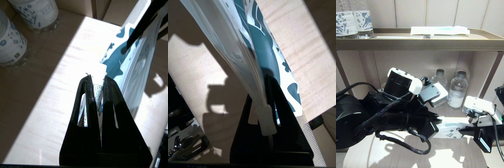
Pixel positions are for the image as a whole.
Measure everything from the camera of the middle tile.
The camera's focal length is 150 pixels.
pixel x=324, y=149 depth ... 102.3 centimetres
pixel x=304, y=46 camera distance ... 20.4 centimetres
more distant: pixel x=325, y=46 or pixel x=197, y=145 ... Pixel x=197, y=145
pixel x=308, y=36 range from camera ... 20.5 centimetres
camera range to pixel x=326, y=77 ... 20.7 centimetres
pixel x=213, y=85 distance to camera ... 19.1 centimetres
